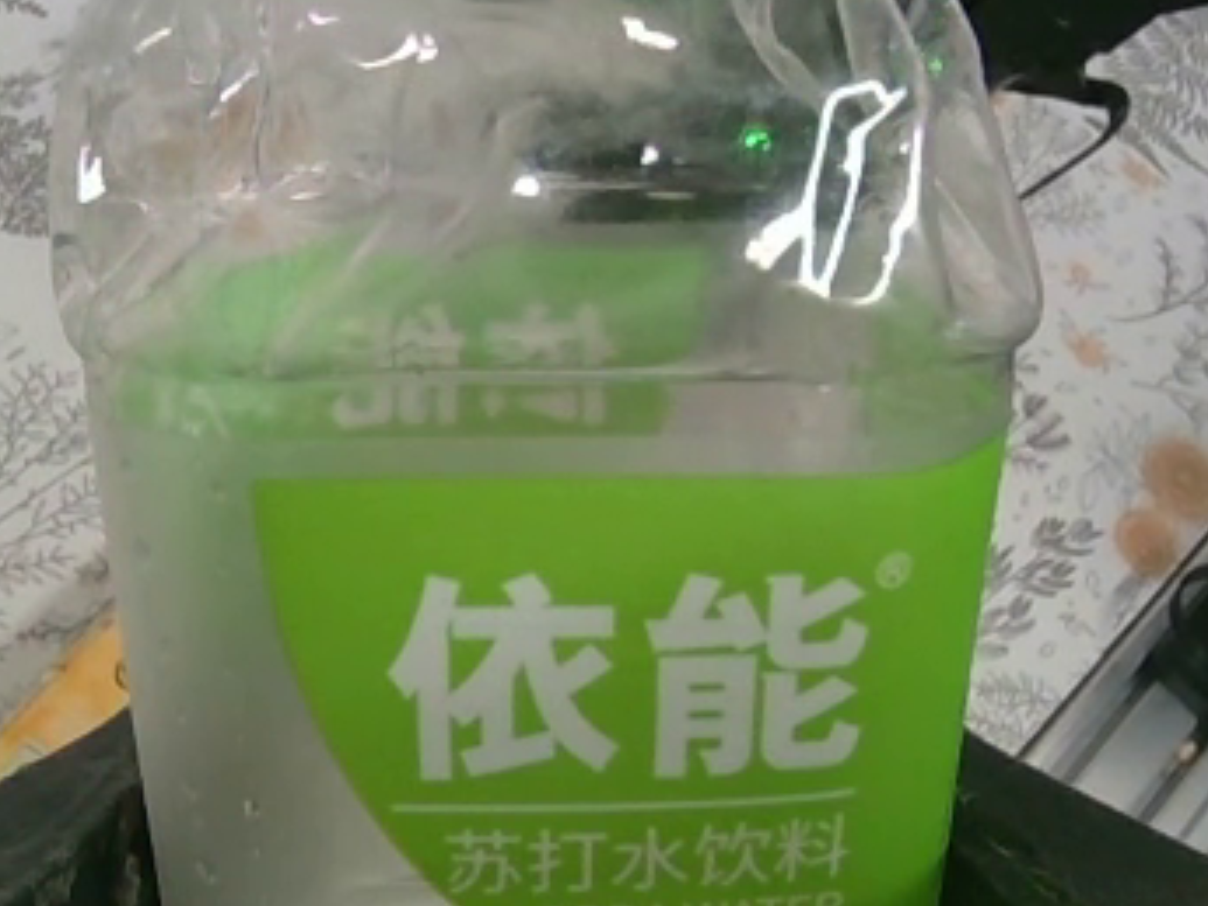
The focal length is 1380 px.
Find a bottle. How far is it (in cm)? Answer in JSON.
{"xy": [544, 260], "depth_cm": 7.0}
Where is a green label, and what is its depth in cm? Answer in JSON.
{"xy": [646, 708], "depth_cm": 7.4}
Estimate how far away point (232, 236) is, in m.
0.07
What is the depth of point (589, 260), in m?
0.07
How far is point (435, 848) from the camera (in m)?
0.08
